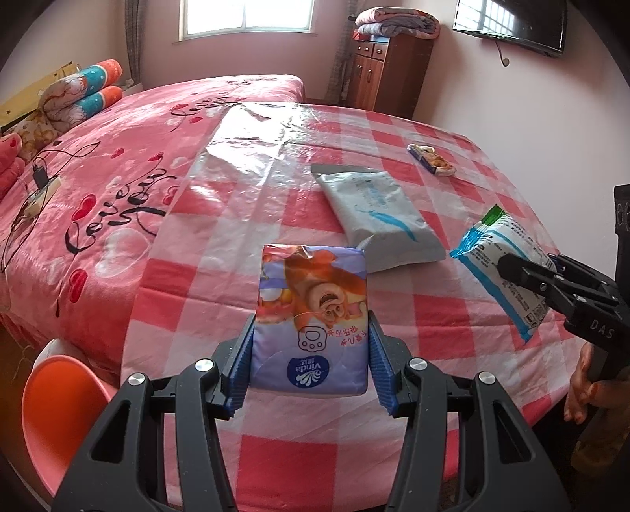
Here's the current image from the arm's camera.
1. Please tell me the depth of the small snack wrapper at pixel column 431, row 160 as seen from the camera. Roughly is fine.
Approx. 32 cm
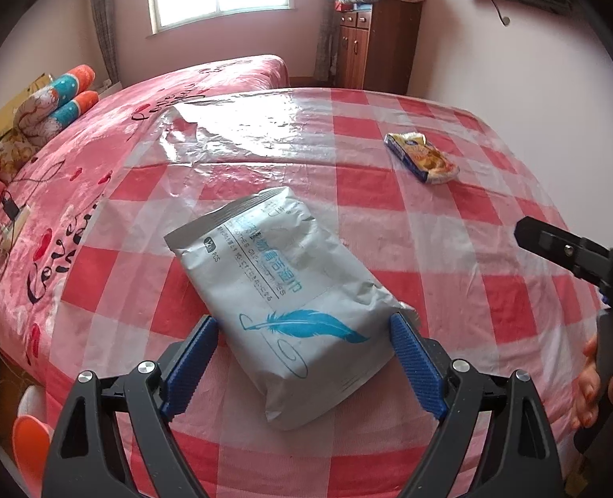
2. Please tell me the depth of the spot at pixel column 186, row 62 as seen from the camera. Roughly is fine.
Approx. 170 cm
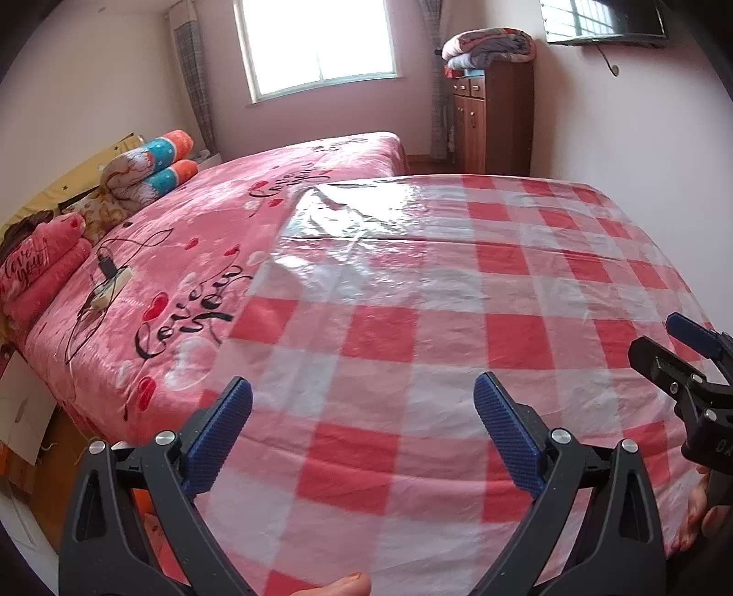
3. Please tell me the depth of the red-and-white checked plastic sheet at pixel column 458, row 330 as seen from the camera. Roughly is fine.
Approx. 22 cm
